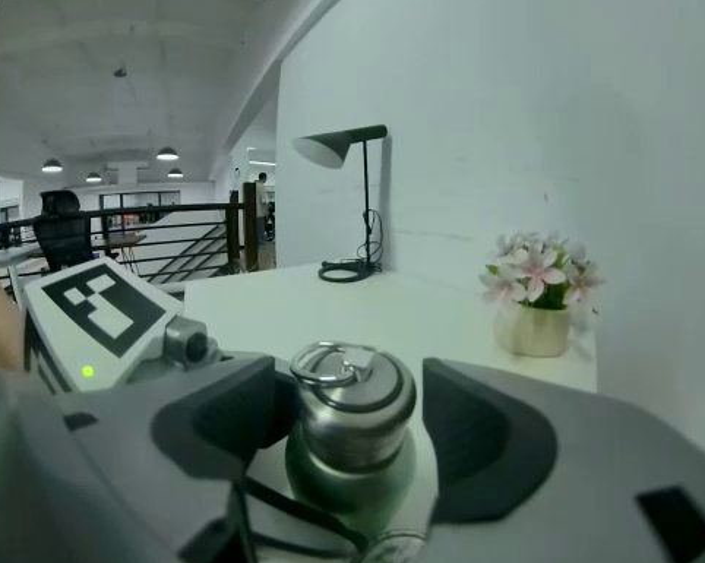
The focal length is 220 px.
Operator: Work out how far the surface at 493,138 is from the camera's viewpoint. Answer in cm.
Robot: approx. 40.6 cm
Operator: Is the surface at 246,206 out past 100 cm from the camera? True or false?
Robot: true
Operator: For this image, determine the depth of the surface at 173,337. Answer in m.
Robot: approx. 0.099 m
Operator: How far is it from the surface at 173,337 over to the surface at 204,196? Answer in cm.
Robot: approx. 645.6 cm
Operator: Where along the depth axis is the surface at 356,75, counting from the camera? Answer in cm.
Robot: approx. 67.3 cm
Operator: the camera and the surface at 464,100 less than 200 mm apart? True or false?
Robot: false
